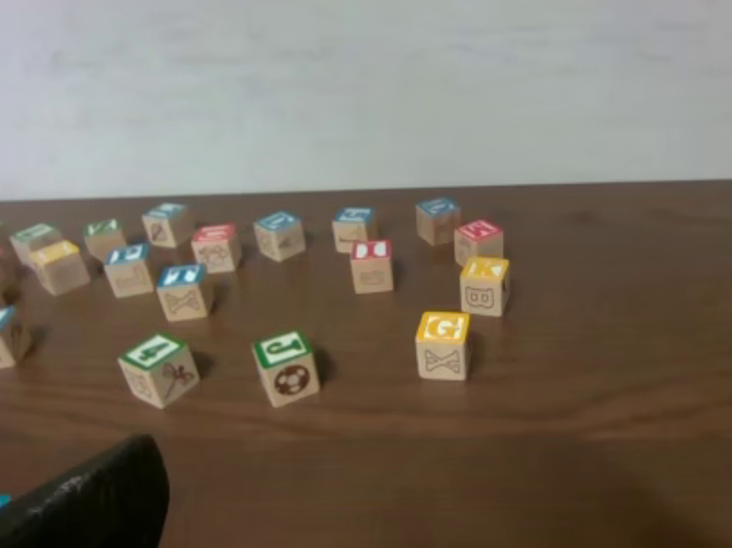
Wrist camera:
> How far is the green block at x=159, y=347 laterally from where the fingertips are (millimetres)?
The horizontal offset in the image from the tool tip to the green block at x=159, y=347 is 180 millimetres left.
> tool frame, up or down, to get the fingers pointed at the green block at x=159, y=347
In the end effector's frame, pointing straight at the green block at x=159, y=347 requires the gripper to move down.
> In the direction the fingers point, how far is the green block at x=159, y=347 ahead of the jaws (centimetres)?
Measured along the approach axis, the fingertips are short of the green block at x=159, y=347 by 23.1 centimetres.
